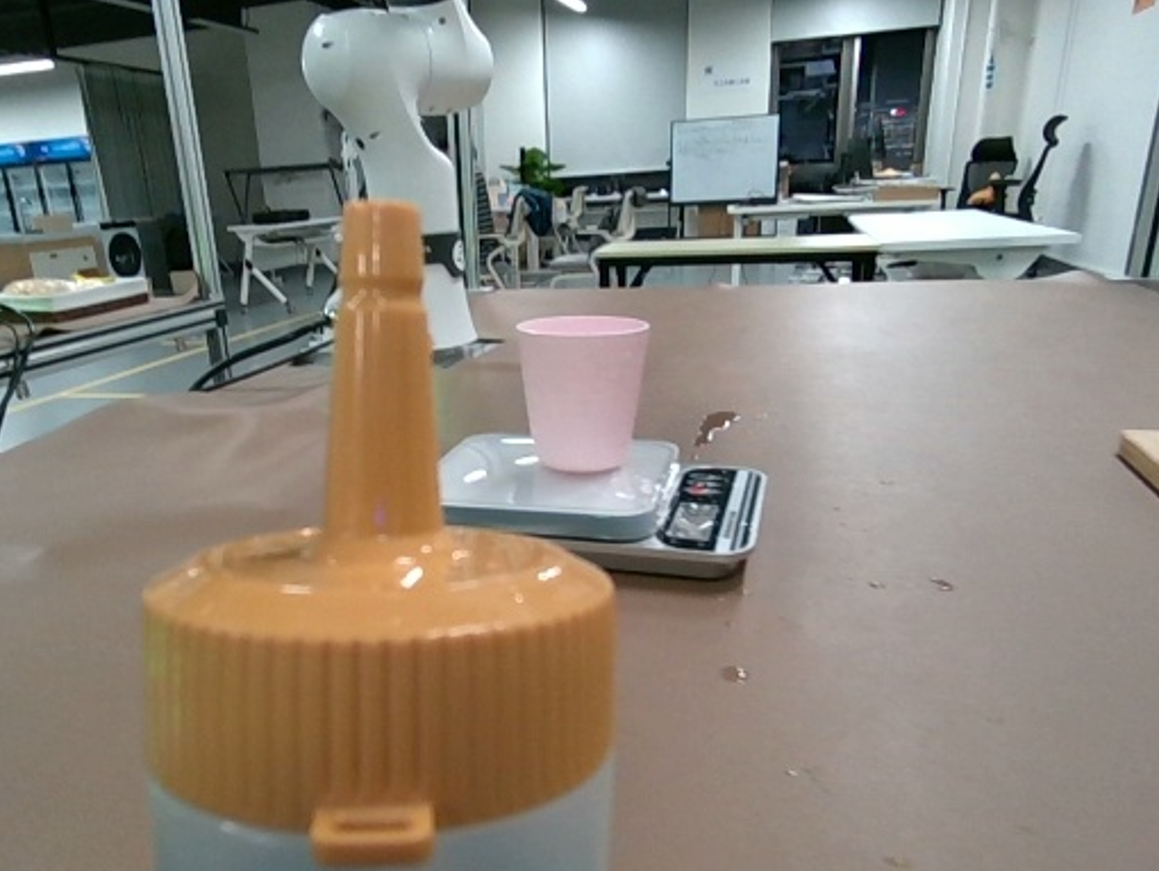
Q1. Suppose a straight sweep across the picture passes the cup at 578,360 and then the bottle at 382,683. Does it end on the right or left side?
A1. Left

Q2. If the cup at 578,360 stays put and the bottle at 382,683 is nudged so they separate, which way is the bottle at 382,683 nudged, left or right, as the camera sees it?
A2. Left

